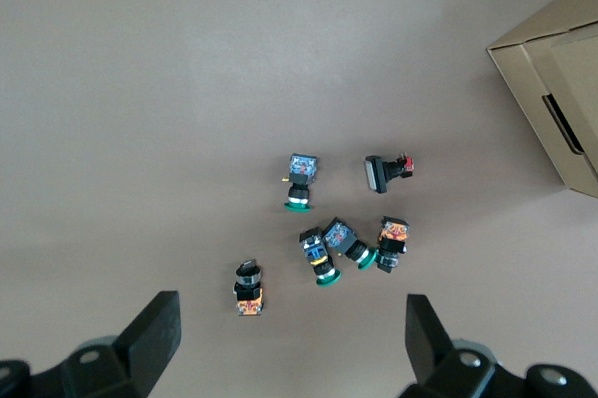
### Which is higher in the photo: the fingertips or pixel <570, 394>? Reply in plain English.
The fingertips are higher in the photo.

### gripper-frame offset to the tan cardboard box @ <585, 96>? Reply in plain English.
28.8 centimeters to the right, 10.0 centimeters up and 24.7 centimeters forward to reach the tan cardboard box @ <585, 96>.

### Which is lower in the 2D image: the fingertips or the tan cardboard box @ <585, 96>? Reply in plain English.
In the 2D image, the fingertips appear lower than the tan cardboard box @ <585, 96>.

